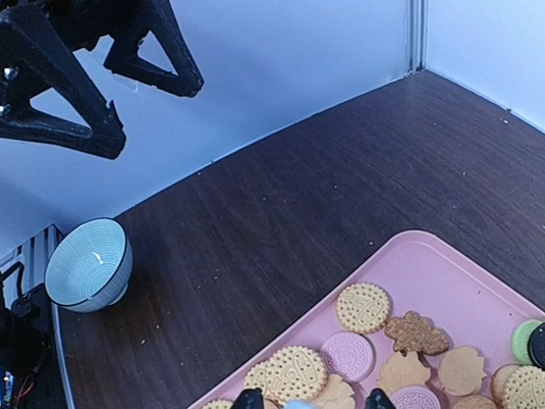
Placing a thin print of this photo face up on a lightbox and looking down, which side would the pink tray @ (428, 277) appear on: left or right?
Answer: Right.
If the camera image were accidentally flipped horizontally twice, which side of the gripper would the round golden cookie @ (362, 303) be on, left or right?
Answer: Right.
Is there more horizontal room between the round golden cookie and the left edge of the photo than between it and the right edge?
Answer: Yes.
